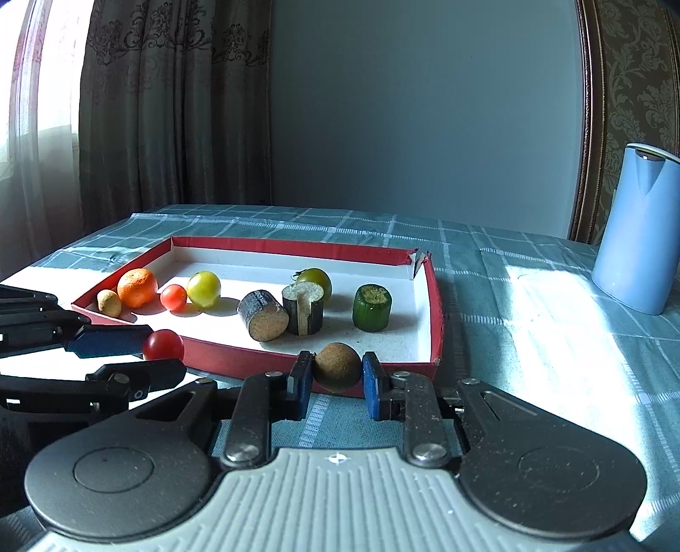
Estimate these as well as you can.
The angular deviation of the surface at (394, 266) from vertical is 19 deg.
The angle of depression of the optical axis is 25 deg.
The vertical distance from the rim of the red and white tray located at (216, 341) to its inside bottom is 3 centimetres.
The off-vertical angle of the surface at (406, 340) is 88 deg.
